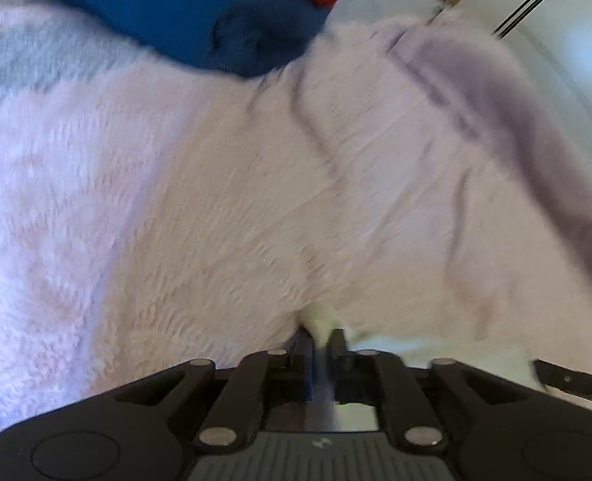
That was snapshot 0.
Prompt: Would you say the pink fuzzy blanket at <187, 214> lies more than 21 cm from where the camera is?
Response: No.

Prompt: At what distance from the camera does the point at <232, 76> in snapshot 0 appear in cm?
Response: About 20.4 cm.

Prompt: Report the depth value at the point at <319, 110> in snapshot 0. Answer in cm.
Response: About 23.1 cm.

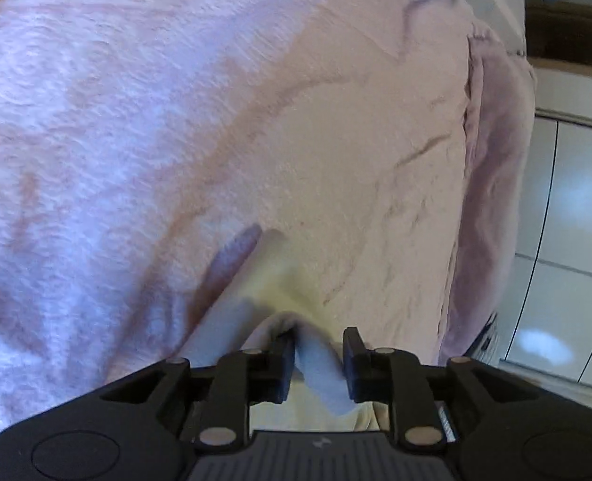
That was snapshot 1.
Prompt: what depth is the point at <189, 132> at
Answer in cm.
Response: About 13.8 cm.

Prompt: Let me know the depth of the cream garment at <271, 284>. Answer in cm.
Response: About 17.9 cm.

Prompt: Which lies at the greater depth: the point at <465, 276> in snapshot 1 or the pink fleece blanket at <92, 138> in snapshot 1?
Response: The point at <465, 276> in snapshot 1.

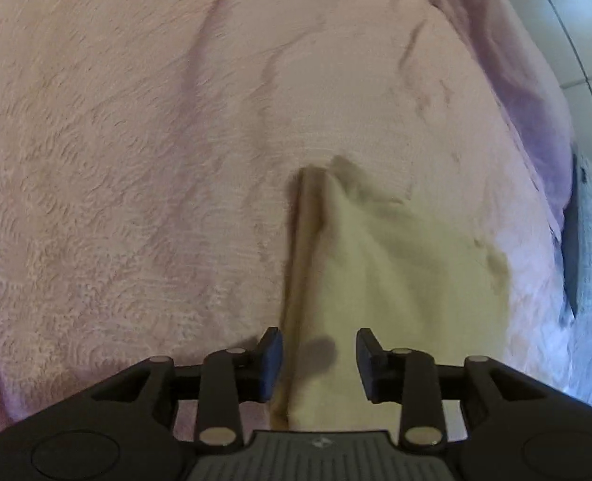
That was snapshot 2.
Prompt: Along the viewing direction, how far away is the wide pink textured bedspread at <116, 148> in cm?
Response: About 15.3 cm.

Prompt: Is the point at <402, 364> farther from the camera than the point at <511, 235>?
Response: No.

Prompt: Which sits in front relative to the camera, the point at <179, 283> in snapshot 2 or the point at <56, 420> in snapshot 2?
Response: The point at <56, 420> in snapshot 2.

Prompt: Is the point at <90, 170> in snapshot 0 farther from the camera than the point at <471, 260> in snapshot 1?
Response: No.

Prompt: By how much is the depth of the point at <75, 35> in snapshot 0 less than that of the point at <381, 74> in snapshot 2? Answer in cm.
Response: 17.1 cm.

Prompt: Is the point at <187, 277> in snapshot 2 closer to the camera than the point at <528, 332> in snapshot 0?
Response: Yes.

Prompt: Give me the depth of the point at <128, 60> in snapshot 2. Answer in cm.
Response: About 15.9 cm.

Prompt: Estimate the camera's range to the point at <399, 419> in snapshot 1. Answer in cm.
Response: About 6.5 cm.

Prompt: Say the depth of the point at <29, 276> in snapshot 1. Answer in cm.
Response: About 9.6 cm.

